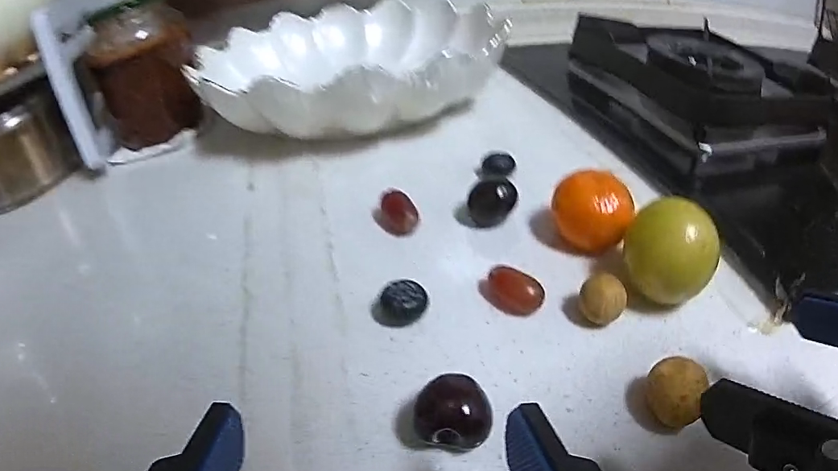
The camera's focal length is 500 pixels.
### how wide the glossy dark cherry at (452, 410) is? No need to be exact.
Around 3 centimeters across.

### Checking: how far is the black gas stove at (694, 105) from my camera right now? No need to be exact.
I'd estimate 28 centimeters.

